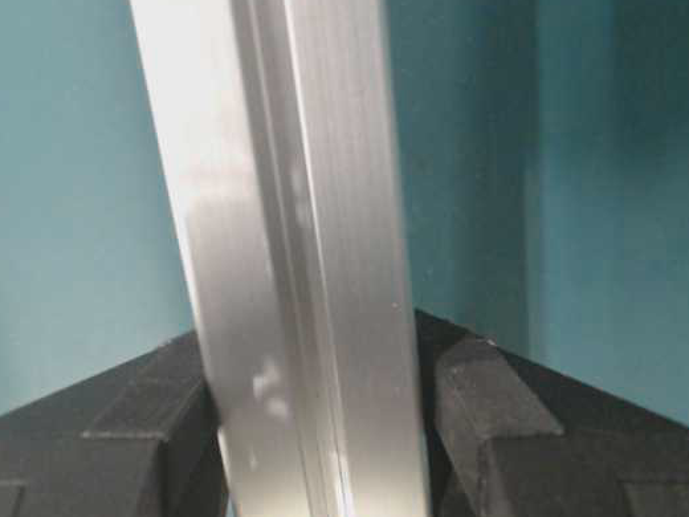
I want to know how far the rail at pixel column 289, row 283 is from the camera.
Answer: 11.6 cm or so.
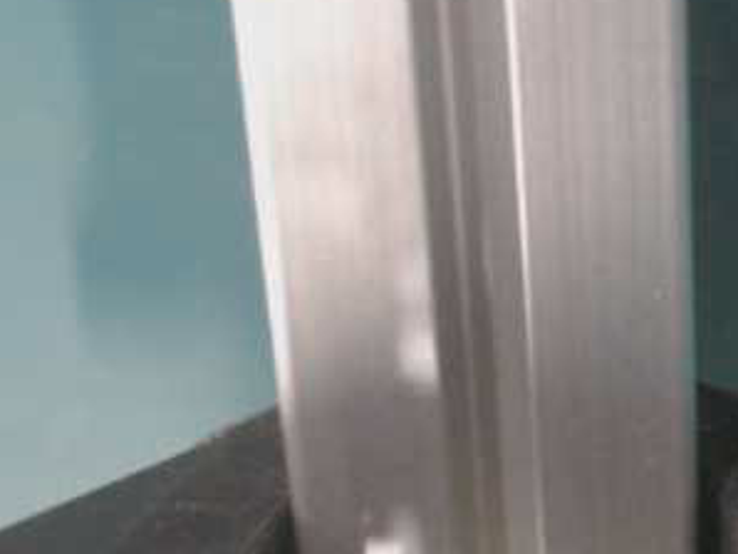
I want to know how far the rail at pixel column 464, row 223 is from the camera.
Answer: 11.2 cm or so.
